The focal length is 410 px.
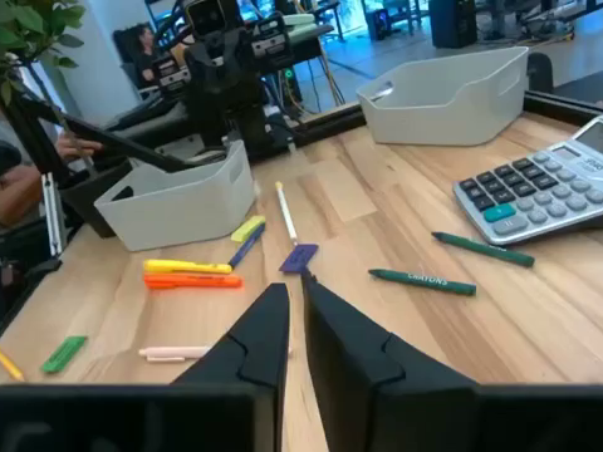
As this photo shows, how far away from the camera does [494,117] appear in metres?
0.512

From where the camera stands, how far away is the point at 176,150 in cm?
106.5

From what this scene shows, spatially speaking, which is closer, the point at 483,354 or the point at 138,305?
the point at 483,354

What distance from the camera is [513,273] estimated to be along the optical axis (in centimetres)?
32.2

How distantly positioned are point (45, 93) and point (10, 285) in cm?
31.9

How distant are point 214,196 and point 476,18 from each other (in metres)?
4.725

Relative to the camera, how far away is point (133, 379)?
0.331 metres

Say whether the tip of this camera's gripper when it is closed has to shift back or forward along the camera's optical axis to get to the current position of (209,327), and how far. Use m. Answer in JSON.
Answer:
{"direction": "forward", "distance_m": 0.256}

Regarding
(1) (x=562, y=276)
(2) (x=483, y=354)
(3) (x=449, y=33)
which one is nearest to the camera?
(2) (x=483, y=354)

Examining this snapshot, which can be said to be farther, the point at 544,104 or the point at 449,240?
the point at 544,104

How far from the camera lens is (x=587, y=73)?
304.2 centimetres

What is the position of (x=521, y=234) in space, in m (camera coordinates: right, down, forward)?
(0.173, 0.007, 0.337)

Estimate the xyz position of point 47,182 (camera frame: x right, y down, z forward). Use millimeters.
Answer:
(-448, -77, 673)

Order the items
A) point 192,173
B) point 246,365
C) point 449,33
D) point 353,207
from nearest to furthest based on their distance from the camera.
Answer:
1. point 246,365
2. point 353,207
3. point 192,173
4. point 449,33

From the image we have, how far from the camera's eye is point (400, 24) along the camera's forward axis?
4.784 meters

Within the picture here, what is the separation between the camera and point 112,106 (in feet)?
14.746

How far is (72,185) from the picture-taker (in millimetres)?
654

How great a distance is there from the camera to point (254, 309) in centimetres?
8.7

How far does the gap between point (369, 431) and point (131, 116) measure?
128.1 cm

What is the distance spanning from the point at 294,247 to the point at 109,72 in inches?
187.85

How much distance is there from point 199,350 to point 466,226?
0.265 m

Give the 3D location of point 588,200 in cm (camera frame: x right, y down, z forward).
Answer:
(22.3, -2.0, 33.7)

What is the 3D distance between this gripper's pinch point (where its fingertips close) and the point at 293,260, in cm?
30.4

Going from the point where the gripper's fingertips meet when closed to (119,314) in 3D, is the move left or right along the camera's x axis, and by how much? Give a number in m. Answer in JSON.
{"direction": "left", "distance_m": 0.198}

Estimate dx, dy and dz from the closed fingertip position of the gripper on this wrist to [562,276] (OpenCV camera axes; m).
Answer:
(0.185, 0.017, 0.196)

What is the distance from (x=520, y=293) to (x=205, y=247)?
341 millimetres

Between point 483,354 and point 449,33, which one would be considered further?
point 449,33
